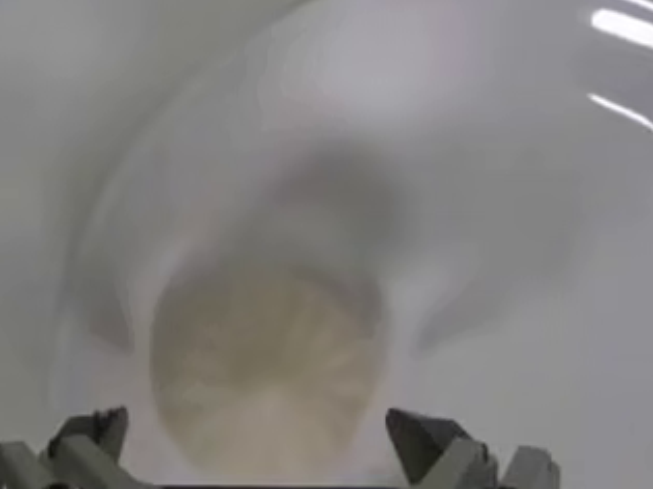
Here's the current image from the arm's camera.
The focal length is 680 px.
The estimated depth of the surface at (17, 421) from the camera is 10 in.
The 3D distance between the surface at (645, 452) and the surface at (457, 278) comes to 4 in.
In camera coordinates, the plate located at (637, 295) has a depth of 11 in.
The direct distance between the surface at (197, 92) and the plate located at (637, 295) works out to 7 in.
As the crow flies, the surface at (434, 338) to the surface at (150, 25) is 7 in.
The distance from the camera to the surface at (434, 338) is 11 in.
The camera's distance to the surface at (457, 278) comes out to 11 in.
